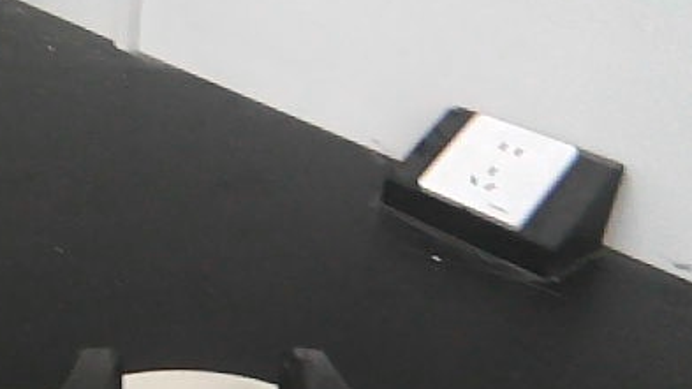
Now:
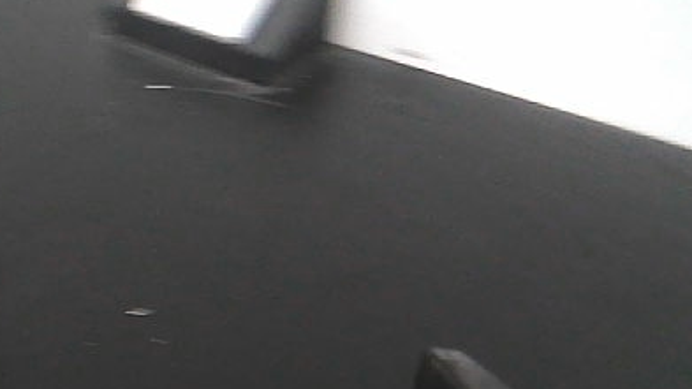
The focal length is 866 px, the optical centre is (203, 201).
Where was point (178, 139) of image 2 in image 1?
[463, 311]
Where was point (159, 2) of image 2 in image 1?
[443, 184]
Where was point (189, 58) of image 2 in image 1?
[463, 238]
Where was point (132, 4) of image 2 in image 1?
[421, 182]
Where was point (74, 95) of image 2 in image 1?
[360, 255]
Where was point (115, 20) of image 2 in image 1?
[399, 194]
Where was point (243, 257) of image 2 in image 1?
out of view
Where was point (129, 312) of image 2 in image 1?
out of view
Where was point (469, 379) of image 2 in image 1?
on the gripper
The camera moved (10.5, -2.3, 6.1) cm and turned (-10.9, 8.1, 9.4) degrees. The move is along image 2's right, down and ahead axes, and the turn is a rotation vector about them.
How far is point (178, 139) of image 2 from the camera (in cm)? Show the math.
In image 1: (463, 311)
Lens distortion: small
Without the rotation = (463, 311) rotated by (10.9, -8.1, -9.4) degrees = (335, 113)
Parallax in x = 335 − 178 = 157 px
Pixels from centre = 335 − 203 = 132 px
Depth = (focal length × move right − pixels from centre × move ahead) ÷ parallax = (866 × 10.5 − 132 × 6.1) ÷ 157 = (9093 − 805.2) ÷ 157 = 8287.8 ÷ 157 = 52.8 cm
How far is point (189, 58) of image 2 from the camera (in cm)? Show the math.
In image 1: (463, 238)
Lens distortion: small
Without the rotation = (463, 238) rotated by (10.9, -8.1, -9.4) degrees = (326, 42)
Parallax in x = 326 − 189 = 137 px
Pixels from centre = 326 − 203 = 123 px
Depth = (focal length × move right − pixels from centre × move ahead) ÷ parallax = (866 × 10.5 − 123 × 6.1) ÷ 137 = (9093 − 750.3) ÷ 137 = 8342.7 ÷ 137 = 60.9 cm
